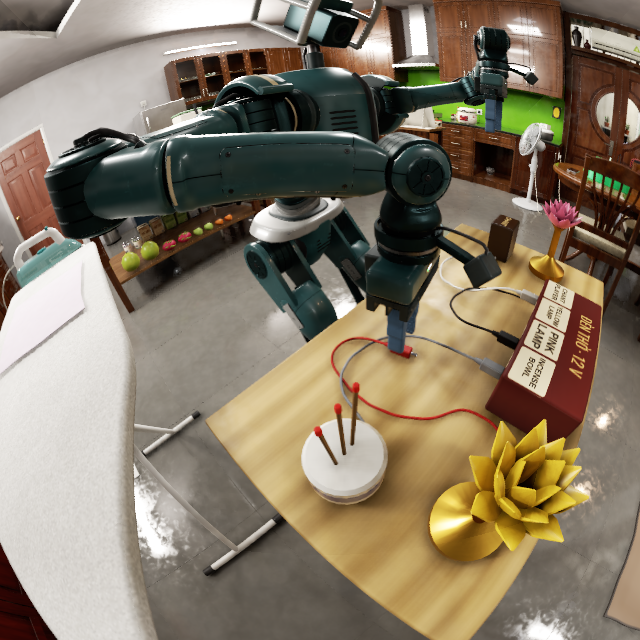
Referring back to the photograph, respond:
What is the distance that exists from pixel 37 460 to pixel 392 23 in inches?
213.89

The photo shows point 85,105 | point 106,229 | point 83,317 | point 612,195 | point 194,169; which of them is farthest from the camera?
point 85,105

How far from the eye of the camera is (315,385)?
383 mm

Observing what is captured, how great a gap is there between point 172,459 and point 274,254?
1.02 metres

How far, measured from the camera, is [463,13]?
2.02 m

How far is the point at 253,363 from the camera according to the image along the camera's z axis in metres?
1.50

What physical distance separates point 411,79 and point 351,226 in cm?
459.3

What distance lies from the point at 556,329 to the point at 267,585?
3.570 feet

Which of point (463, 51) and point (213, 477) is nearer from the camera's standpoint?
point (213, 477)

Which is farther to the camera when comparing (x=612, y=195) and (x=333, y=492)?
(x=612, y=195)

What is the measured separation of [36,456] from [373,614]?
100.4 centimetres

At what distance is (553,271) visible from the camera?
47.1cm

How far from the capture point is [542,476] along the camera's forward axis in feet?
0.43

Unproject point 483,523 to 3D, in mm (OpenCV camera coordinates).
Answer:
(144, 179, 193)

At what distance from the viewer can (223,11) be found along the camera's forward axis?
2.23 metres

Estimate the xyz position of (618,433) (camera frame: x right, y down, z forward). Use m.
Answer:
(1.412, 0.537, 0.834)

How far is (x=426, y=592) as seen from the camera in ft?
0.59

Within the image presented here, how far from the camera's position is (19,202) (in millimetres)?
2268

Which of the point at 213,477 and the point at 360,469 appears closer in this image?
the point at 360,469

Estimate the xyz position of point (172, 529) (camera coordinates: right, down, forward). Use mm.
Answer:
(-578, 821, 872)

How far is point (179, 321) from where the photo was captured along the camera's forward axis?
1838 mm

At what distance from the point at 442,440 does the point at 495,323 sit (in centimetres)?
22.7

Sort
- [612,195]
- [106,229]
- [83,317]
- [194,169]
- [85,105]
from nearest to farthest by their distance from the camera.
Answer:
1. [194,169]
2. [106,229]
3. [83,317]
4. [612,195]
5. [85,105]
